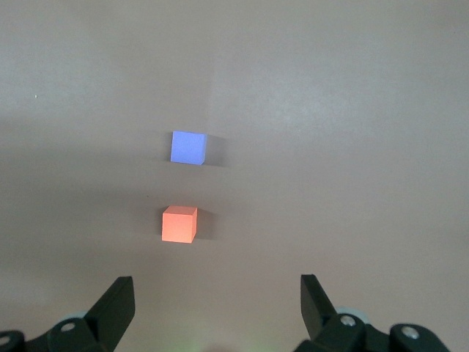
how far is the orange block in front of gripper along the direction its pointing
Give it in mm.

406 millimeters forward.

Sideways adjustment for the orange block (mm)?

That's 100 millimeters to the left.

